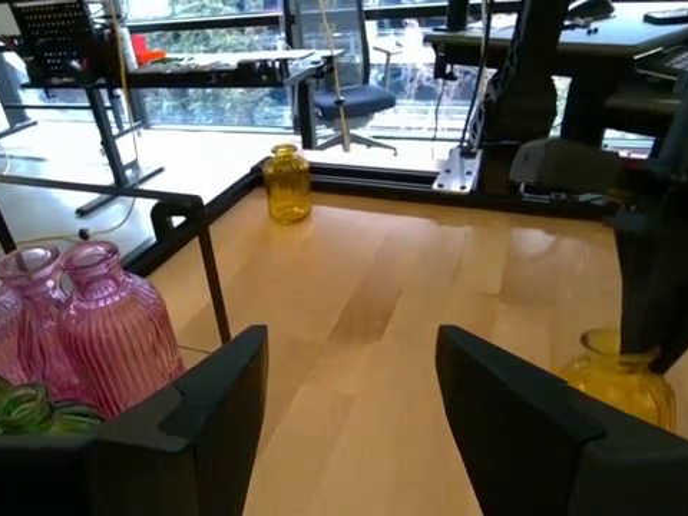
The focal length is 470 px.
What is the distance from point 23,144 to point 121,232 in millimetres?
2083

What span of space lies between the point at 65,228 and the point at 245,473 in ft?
9.342

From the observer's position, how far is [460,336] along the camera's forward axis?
99 millimetres

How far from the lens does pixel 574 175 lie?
22.4cm

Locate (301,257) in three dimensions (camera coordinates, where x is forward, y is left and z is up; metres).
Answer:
(0.556, 0.052, 0.001)

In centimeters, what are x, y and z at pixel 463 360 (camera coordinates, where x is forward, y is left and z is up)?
(9.1, -2.3, -2.0)

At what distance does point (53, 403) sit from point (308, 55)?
220.2 centimetres

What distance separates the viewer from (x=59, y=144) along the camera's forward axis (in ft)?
11.704

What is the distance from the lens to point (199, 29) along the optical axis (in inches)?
133.94

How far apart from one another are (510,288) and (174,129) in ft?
12.795

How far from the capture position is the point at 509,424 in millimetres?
76

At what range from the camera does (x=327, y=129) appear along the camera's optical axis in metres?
2.657

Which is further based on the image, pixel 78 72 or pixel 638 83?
pixel 78 72

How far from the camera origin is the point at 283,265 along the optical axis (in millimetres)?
541

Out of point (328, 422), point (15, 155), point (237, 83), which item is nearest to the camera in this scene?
point (328, 422)

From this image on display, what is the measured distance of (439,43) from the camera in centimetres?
106.8

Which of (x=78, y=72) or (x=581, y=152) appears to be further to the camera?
(x=78, y=72)

